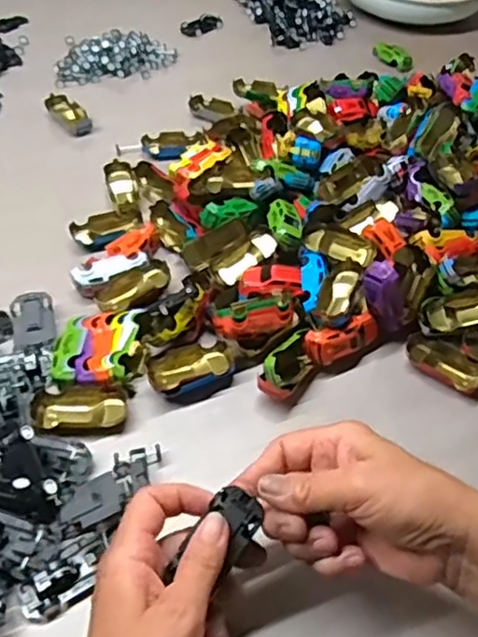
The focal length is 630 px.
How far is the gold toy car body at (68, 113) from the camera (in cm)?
70.6
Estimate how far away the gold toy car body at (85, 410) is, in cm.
45.4
